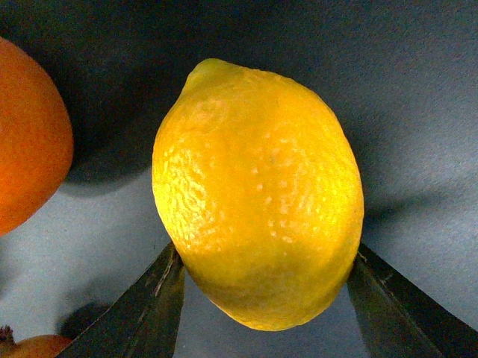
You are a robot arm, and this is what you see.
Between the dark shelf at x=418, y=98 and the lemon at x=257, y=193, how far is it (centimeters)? Roughly 7.3 centimeters.
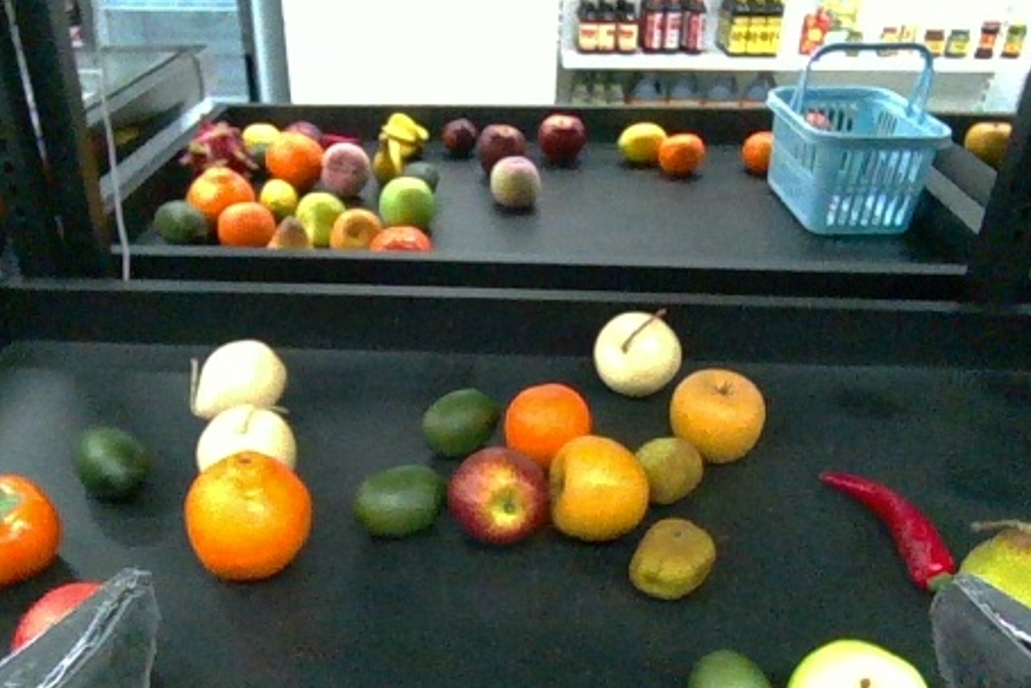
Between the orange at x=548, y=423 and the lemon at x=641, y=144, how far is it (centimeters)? Roughly 99.4 centimeters.
